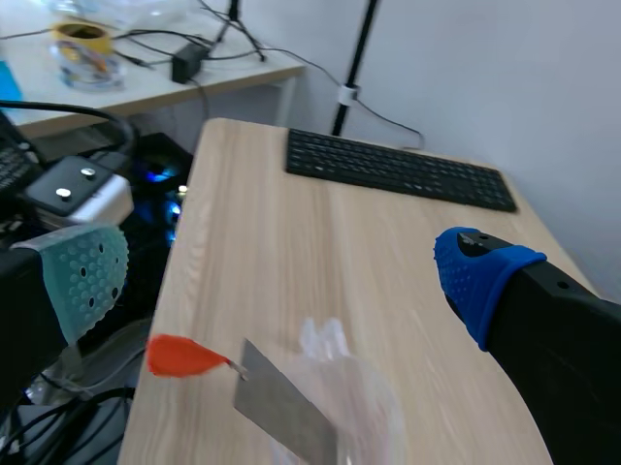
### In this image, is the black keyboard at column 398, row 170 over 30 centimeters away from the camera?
yes

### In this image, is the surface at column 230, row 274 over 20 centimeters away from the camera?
yes

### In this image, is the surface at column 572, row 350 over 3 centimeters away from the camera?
yes

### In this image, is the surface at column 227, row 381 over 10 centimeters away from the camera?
yes

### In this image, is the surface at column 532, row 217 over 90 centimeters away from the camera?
no

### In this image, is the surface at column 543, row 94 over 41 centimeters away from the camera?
yes

